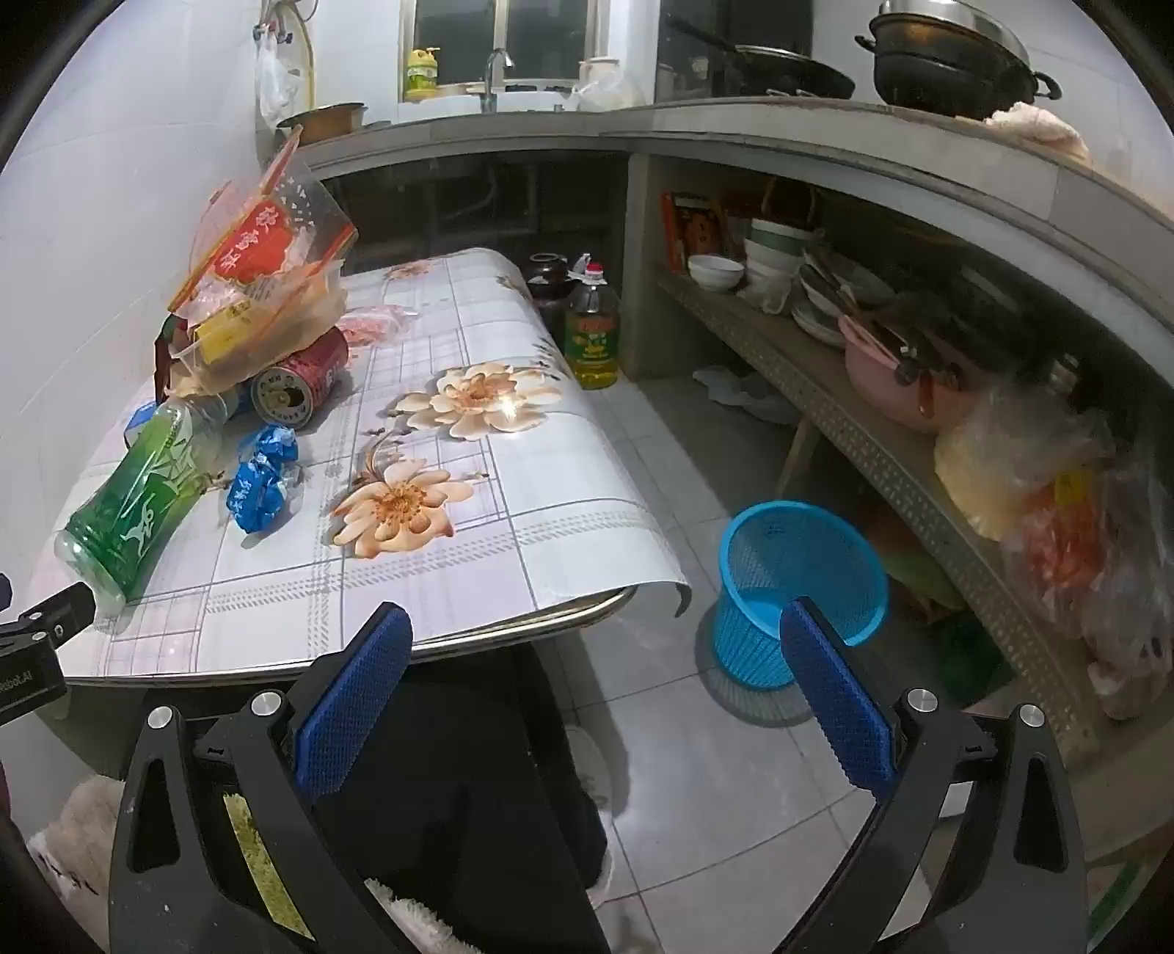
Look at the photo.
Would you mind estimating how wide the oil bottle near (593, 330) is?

15cm

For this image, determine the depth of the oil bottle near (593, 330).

115cm

